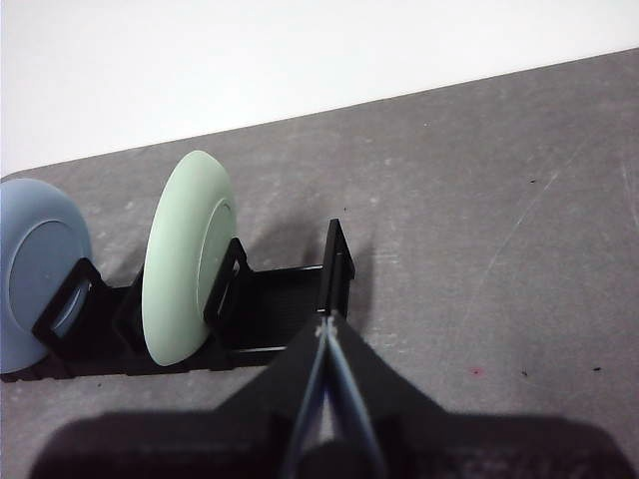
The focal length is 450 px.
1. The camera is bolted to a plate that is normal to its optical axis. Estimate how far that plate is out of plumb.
40°.
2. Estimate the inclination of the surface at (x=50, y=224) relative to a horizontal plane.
72°.
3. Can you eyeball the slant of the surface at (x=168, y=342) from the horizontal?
73°.
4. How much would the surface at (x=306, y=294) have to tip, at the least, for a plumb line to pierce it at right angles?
1°.
